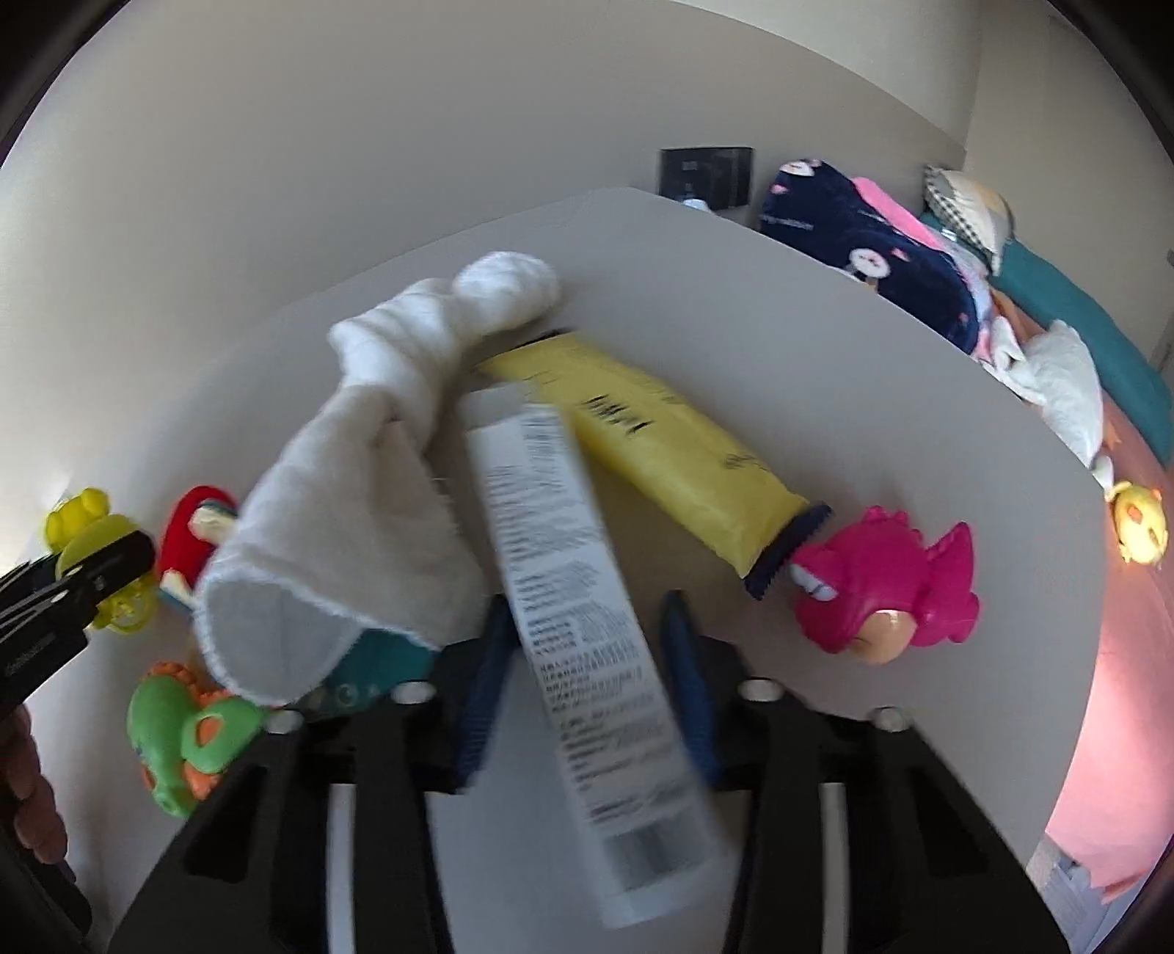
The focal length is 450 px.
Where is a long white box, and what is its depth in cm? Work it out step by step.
Location: (579, 630)
Endpoints: (529, 666), (642, 633)
Size in pixels = √((642 − 529)² + (666 − 633)²) = 118 px
Physical size ≈ 2.6 cm
Depth = focal length × physical size ÷ size in pixels = 450 × 2.6 ÷ 118 = 9.9 cm
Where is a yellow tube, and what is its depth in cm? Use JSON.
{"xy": [646, 456], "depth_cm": 13.9}
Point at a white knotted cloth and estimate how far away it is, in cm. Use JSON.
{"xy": [360, 500], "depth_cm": 9.6}
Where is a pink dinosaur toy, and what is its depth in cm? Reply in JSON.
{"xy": [888, 587], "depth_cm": 9.2}
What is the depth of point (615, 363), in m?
0.17
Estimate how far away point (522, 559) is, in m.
0.11
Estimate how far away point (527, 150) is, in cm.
28.4
